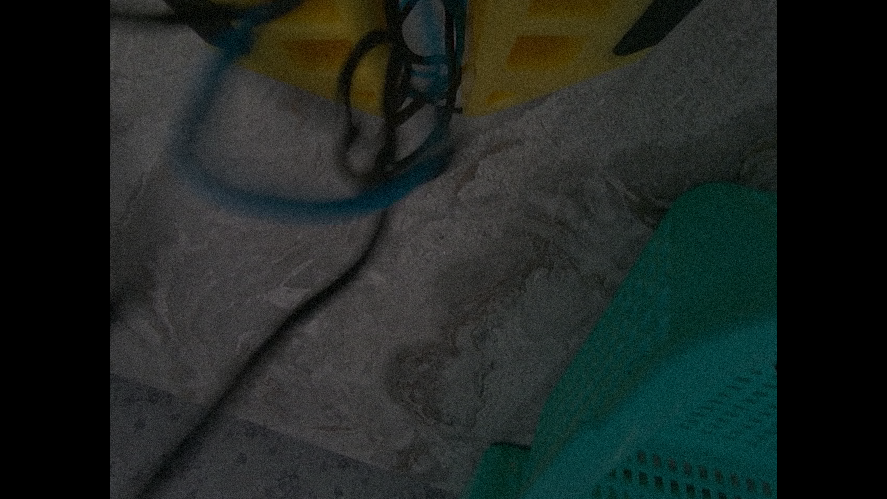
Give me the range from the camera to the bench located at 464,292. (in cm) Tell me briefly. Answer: The bench located at 464,292 is at a depth of 23.4 cm.
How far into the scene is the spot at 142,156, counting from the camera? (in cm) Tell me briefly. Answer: The camera sees the spot at 142,156 at a depth of 21.0 cm.
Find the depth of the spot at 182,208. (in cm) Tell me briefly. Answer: The spot at 182,208 has a depth from the camera of 23.0 cm.
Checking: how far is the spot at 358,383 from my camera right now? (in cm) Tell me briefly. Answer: Measured from the camera, the spot at 358,383 is 32.4 cm away.
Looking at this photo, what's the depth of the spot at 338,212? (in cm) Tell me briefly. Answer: The depth of the spot at 338,212 is 21.2 cm.
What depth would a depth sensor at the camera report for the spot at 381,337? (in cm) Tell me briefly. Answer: Along the camera's viewing axis, the spot at 381,337 is 27.7 cm out.
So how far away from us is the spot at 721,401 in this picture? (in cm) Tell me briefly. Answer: The camera sees the spot at 721,401 at a depth of 25.3 cm.
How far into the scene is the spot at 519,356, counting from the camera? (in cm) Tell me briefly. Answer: The spot at 519,356 lies at roughly 26.4 cm from the camera.
